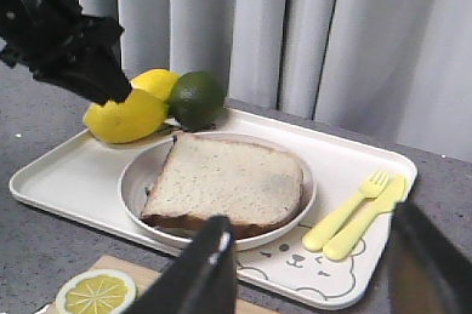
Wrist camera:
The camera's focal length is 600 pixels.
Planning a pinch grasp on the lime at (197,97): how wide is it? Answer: roughly 7.1 centimeters
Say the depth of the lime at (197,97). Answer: roughly 71.0 centimeters
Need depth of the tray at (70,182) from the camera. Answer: roughly 62.3 centimeters
